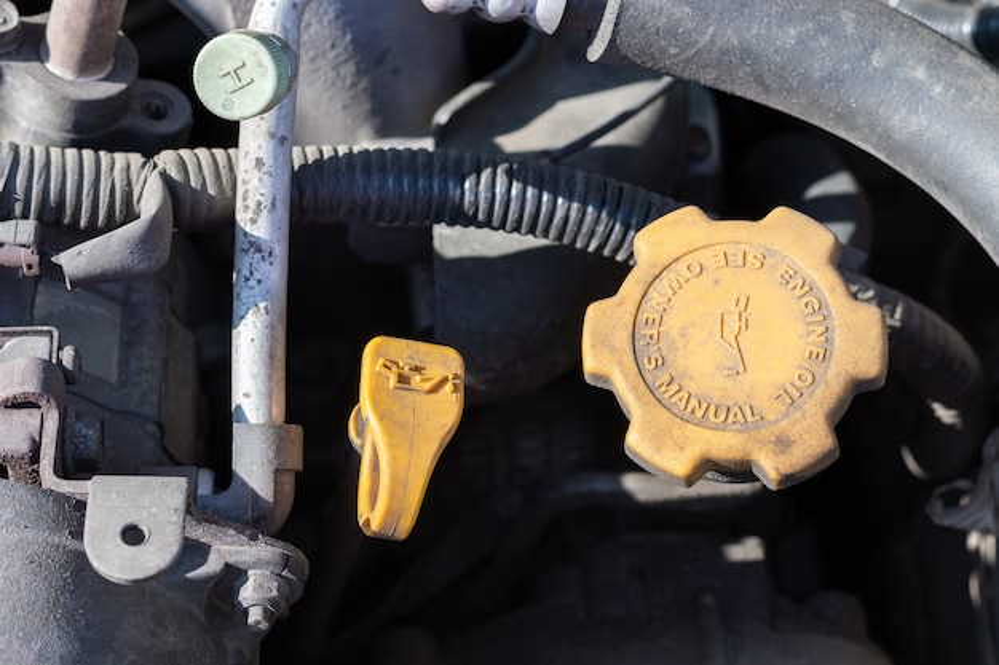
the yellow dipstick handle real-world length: 4.7 centimeters
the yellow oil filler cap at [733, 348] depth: 47.5 centimeters
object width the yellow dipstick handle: 2.4 centimeters
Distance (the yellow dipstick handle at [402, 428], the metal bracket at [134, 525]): 6.7 centimeters
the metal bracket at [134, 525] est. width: 2.4 centimeters
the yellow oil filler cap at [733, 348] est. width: 7.4 centimeters
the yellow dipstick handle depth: 47.0 centimeters
